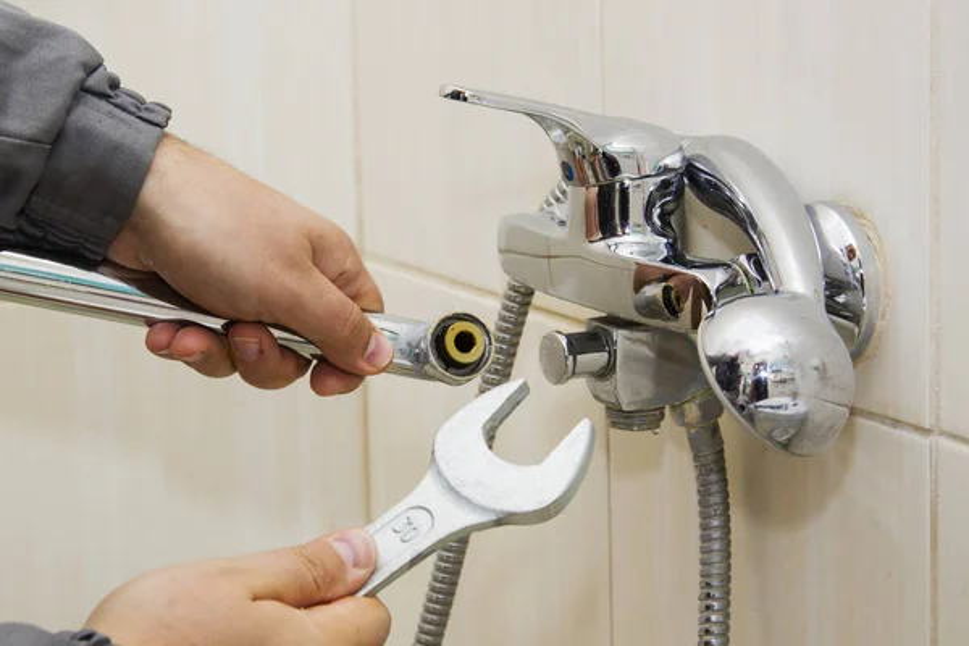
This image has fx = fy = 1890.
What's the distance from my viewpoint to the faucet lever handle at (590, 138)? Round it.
Approximately 82 cm.

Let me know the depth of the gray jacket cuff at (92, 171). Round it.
Somewhere near 95 cm.

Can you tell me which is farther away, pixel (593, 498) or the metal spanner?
I'd go with pixel (593, 498).

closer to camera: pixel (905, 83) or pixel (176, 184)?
Should be pixel (905, 83).

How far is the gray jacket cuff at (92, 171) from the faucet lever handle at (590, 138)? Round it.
Straight line: 27 cm.

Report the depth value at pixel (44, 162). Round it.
Estimated at 94 cm.

